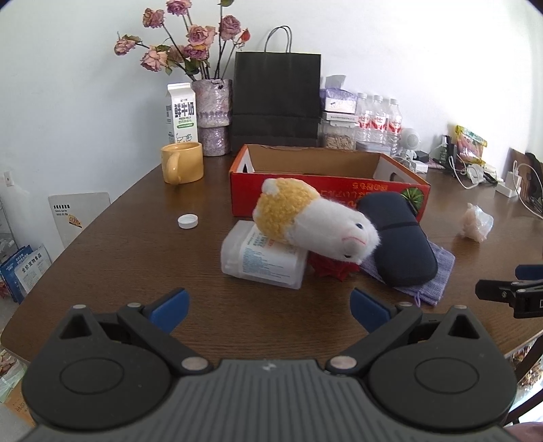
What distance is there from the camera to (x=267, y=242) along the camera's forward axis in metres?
0.247

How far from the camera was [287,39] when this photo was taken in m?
0.651

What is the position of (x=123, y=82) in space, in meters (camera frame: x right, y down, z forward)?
(-0.536, -0.524, 0.702)

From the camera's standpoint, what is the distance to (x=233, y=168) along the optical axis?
0.374 m

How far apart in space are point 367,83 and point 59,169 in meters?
1.322

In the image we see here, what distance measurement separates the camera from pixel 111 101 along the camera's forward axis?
0.731 m

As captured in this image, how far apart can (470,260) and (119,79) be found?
111.7 centimetres

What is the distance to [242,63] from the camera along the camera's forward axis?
0.619 metres

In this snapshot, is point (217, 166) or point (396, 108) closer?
point (217, 166)

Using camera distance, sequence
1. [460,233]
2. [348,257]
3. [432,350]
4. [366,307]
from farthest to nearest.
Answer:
1. [460,233]
2. [348,257]
3. [366,307]
4. [432,350]

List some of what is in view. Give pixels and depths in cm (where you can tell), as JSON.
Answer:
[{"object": "white-and-yellow plush toy", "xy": [316, 221], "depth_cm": 21.0}, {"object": "yellow mug", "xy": [182, 163], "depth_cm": 50.0}, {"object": "dark zip case", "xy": [395, 238], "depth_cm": 26.3}, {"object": "white cap", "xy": [187, 221], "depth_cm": 35.8}, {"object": "red flower", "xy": [331, 267], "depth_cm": 26.0}, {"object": "clear plastic box", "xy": [265, 260]}]

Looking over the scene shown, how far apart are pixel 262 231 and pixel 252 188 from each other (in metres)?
0.139

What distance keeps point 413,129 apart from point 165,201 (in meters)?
0.878

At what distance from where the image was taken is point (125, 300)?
0.742ft

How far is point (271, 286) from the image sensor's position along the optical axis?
0.845 ft

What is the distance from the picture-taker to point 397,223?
275 millimetres

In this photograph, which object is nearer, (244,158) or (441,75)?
(244,158)

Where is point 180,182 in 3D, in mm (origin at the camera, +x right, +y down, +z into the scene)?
(-194, -94, 518)
